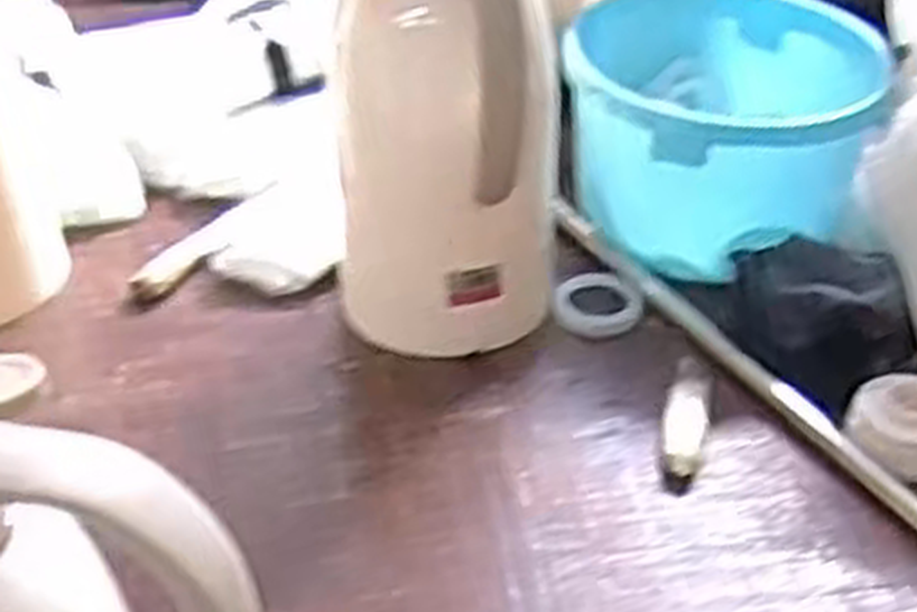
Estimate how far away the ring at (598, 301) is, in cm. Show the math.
Edges: (552, 305), (644, 306)
Real size ≈ 5.8 cm
Size in pixels = √((644 - 552)² + (306 - 305)²) = 92 px
Focal length ≈ 1340 px
Depth = focal length · real size / size in pixels = 1340 · 5.8 / 92 = 84.5 cm
